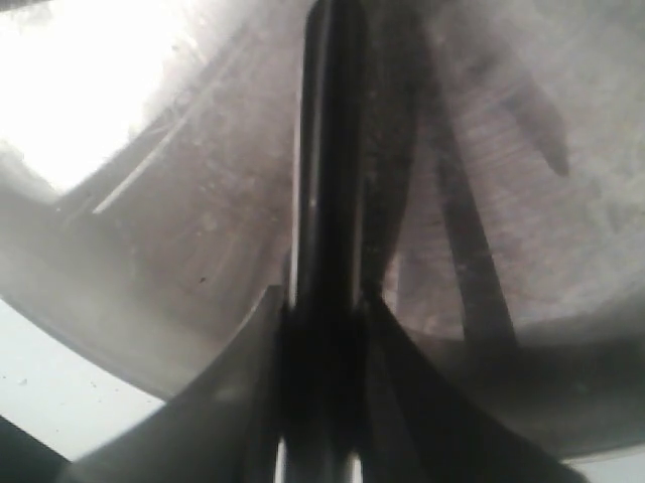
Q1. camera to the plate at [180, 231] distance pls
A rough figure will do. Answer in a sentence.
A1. That's 135 mm.

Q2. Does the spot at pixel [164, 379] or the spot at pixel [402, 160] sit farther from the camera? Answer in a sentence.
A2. I'd go with the spot at pixel [164, 379].

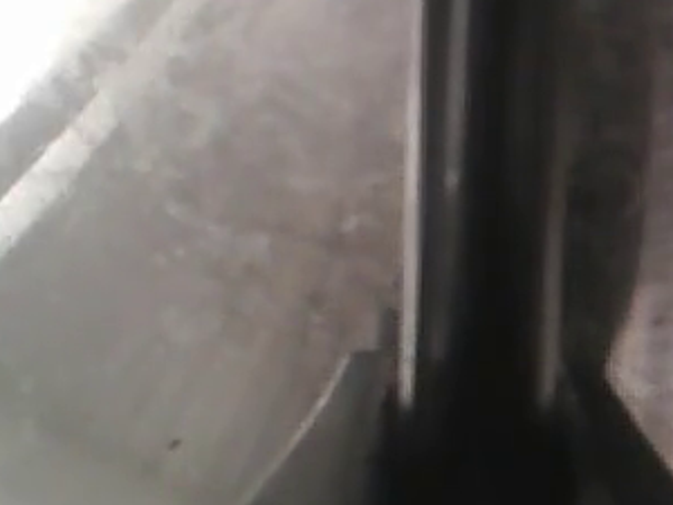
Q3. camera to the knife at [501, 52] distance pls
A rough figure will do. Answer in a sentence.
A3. That's 102 mm.

